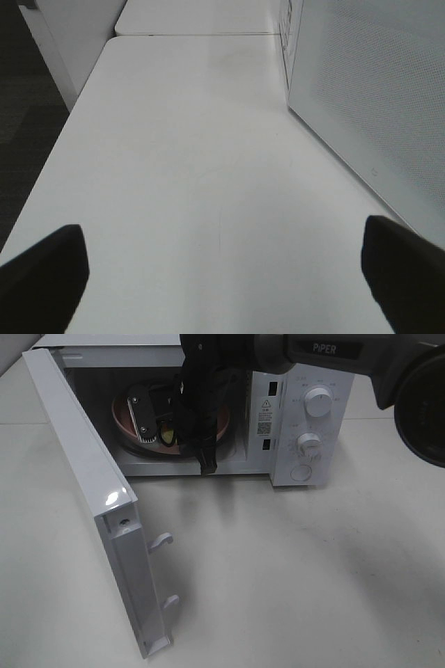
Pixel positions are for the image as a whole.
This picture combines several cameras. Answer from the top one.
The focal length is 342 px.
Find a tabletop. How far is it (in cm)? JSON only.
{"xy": [209, 175], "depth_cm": 45.9}
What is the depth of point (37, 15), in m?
0.479
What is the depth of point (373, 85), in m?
0.365
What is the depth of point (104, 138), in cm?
51.0
